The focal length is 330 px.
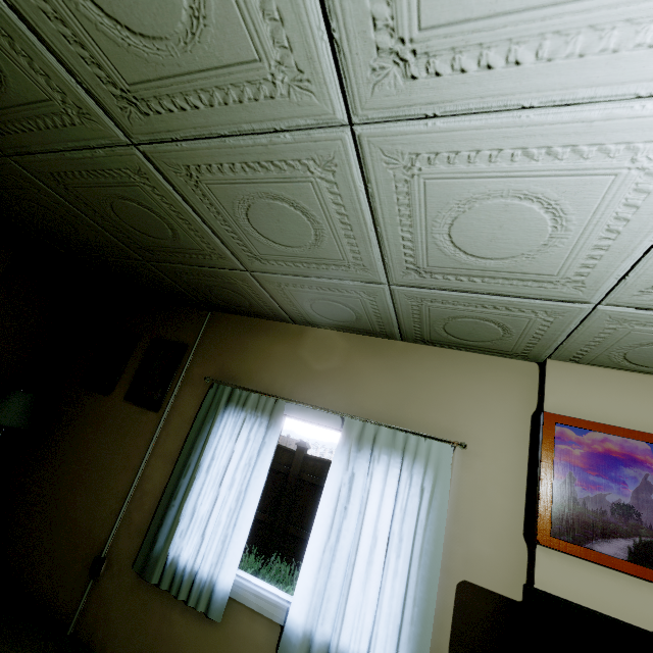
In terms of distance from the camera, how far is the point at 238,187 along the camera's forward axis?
1.49m

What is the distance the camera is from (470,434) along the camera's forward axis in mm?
2291

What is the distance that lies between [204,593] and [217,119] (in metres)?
2.91

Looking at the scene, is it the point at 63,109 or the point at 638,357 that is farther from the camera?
the point at 638,357

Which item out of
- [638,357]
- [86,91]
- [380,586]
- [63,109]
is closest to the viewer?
[86,91]

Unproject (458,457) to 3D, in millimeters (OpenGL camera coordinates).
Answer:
(912, -905, -2254)

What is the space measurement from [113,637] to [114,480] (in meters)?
1.11

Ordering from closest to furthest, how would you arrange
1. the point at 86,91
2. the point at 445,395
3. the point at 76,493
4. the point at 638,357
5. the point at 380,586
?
the point at 86,91 → the point at 638,357 → the point at 380,586 → the point at 445,395 → the point at 76,493

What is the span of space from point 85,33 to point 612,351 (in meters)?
2.79

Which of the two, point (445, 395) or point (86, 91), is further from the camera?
point (445, 395)

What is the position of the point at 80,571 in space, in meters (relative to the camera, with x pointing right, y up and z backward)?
(-2.04, -2.03, -2.71)

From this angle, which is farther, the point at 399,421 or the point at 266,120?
the point at 399,421

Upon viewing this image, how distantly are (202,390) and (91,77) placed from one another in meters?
2.46

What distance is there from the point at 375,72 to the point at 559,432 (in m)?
2.18

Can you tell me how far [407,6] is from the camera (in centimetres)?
74

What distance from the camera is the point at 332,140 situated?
1.12 metres

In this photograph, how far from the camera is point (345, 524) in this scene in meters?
2.24

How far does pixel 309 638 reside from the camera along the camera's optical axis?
6.74 ft

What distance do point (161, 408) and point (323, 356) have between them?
1667 mm

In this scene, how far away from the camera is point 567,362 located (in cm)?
220

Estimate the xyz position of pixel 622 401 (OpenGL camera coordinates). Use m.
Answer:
(1.84, -0.47, -2.03)

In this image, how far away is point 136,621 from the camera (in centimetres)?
242

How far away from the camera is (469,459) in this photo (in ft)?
7.32
